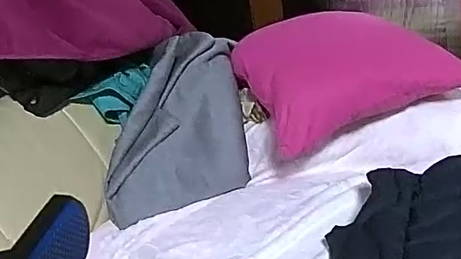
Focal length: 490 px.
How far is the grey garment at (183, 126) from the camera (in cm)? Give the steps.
Real size ≈ 23.7 cm
Edges: (119, 136), (243, 118)
Size in pixels = √((243 − 119)² + (136 − 118)²) = 125 px
Depth = focal length × real size / size in pixels = 490 × 23.7 / 125 = 92.9 cm
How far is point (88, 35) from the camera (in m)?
0.783
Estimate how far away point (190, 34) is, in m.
1.042
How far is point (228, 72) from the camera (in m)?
0.968
